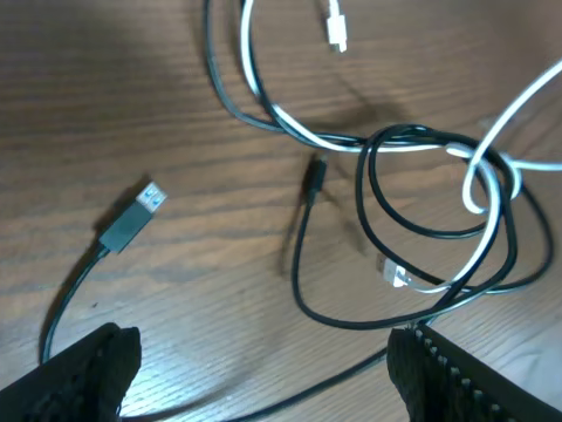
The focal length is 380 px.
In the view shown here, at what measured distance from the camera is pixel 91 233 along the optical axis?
18.9 cm

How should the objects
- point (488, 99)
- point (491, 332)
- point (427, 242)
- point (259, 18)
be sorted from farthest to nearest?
1. point (488, 99)
2. point (491, 332)
3. point (427, 242)
4. point (259, 18)

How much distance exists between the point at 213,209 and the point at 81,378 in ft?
0.506

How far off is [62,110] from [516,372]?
0.416 meters

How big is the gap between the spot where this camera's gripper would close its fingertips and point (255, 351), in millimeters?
143

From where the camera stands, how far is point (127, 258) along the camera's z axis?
0.197 m

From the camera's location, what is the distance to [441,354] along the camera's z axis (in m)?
0.078

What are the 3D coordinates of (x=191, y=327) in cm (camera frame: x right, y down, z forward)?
(-5.0, 6.5, 21.1)

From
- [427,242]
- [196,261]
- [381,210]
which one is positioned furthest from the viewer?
[427,242]

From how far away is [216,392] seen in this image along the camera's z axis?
0.705 feet

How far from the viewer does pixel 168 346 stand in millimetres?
204

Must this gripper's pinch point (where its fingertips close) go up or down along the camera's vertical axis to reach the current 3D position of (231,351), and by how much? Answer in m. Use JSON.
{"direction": "down", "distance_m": 0.048}

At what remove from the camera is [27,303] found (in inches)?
6.83

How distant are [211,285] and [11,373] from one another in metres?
0.103

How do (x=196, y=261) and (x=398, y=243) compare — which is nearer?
(x=196, y=261)

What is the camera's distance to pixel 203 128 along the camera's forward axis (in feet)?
0.730

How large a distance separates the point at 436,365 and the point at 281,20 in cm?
24.0

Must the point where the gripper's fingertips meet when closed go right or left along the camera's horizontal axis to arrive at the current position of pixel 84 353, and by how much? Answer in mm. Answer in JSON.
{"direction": "left", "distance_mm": 35}

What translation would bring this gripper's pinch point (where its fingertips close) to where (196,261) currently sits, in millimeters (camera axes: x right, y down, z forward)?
(-44, -5, 120)

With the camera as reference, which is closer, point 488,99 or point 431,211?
point 431,211

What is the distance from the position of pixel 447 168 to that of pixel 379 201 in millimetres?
91

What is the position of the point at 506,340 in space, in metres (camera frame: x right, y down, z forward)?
(0.203, 0.117, 0.348)

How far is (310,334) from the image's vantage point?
248 mm

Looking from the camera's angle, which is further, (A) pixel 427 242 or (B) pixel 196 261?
(A) pixel 427 242

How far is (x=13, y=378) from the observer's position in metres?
0.169

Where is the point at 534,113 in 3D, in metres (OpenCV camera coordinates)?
(0.260, -0.101, 0.398)

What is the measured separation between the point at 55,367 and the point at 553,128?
0.493 m
